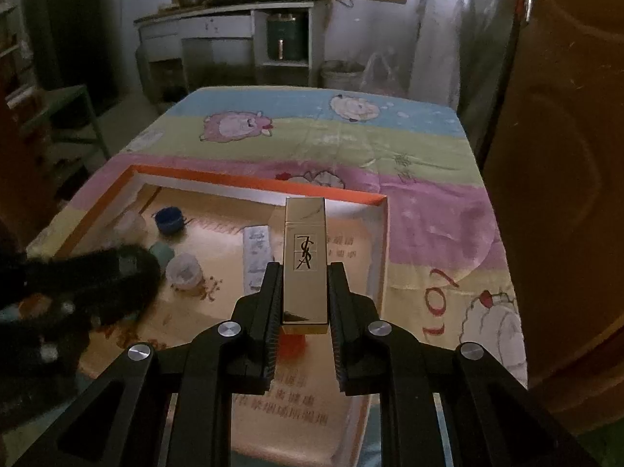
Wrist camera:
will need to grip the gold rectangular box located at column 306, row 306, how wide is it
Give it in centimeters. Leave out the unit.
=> 1.7
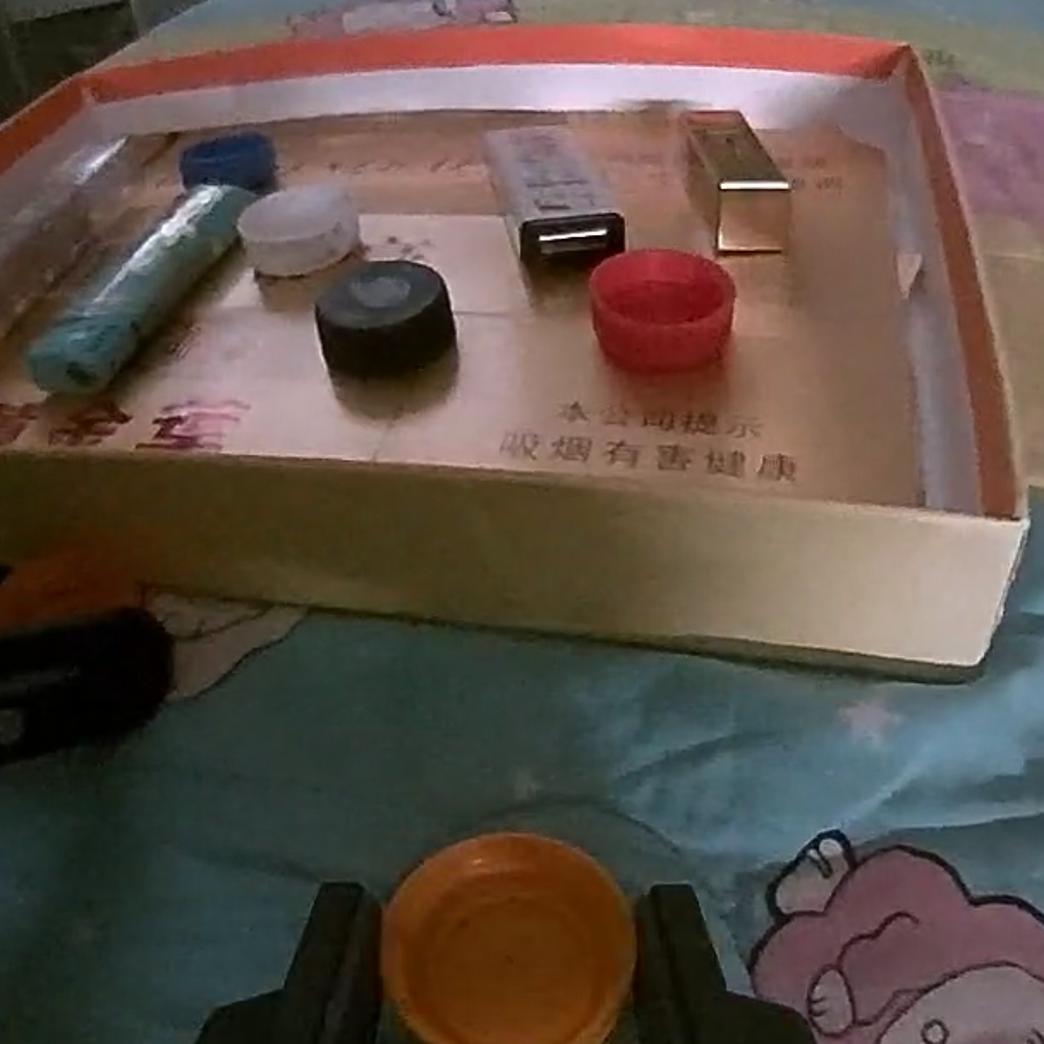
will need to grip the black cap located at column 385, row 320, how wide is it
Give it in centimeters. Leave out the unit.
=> 2.8
